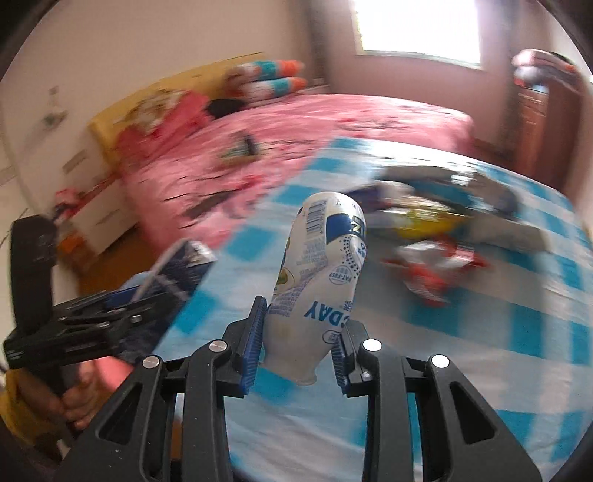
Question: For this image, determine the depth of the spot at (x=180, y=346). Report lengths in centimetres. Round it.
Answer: Maybe 19 centimetres.

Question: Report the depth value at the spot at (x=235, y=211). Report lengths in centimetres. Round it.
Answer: The depth is 51 centimetres.

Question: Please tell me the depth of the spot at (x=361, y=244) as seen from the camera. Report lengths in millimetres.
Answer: Roughly 92 millimetres from the viewpoint.

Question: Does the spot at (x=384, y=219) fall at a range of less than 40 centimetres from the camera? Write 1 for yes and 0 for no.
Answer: 1

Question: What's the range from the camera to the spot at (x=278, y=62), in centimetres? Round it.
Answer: Estimated at 159 centimetres.

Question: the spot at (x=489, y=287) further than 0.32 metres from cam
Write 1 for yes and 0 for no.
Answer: 0

